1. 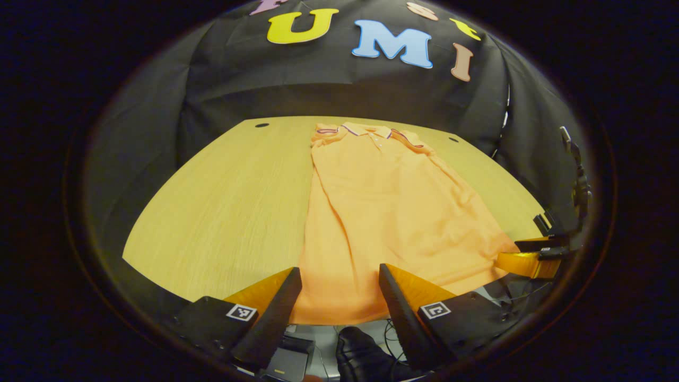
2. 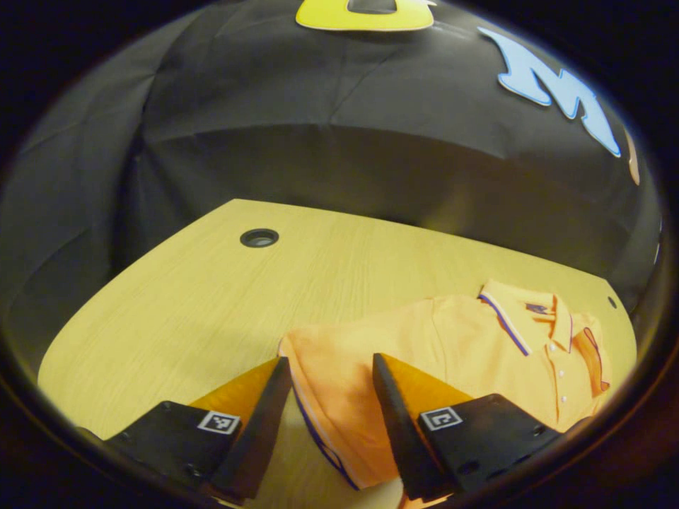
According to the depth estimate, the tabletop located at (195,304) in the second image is 18.6 centimetres from the camera.
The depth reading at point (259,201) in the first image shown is 24.0 centimetres.
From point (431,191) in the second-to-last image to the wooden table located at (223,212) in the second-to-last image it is 36.0 centimetres.
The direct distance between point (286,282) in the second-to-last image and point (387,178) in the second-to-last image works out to 26.8 centimetres.
